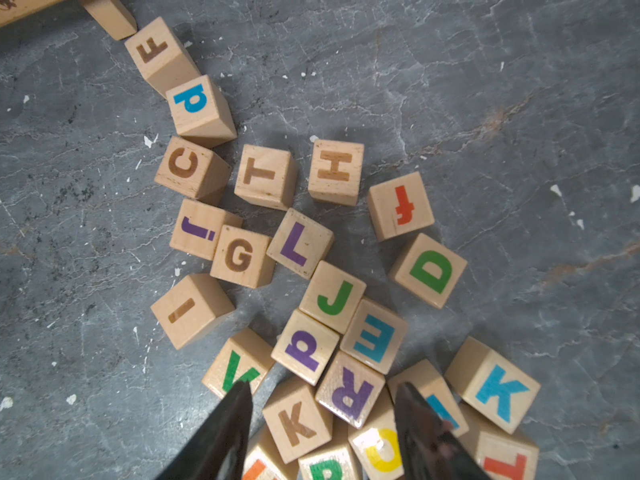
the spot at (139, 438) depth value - 18.9cm
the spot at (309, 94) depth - 19.2cm
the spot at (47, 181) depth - 20.9cm
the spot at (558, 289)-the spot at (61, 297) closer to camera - The spot at (558, 289)
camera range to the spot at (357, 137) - 18.6cm
